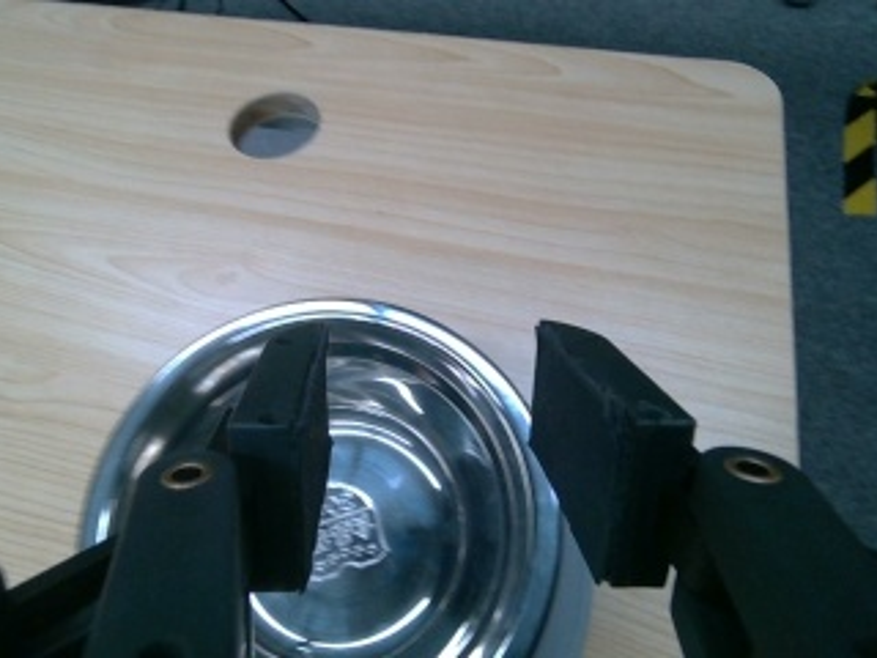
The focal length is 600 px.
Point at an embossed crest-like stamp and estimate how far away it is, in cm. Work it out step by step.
Position in the image: (349, 546)
Edges: (350, 486), (350, 566)
Size in pixels = 566 - 486 = 80 px
Actual size ≈ 2.6 cm
Depth = focal length × actual size / size in pixels = 600 × 2.6 / 80 = 19.5 cm
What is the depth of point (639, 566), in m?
0.075
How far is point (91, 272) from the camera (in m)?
0.280
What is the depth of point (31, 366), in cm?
25.8
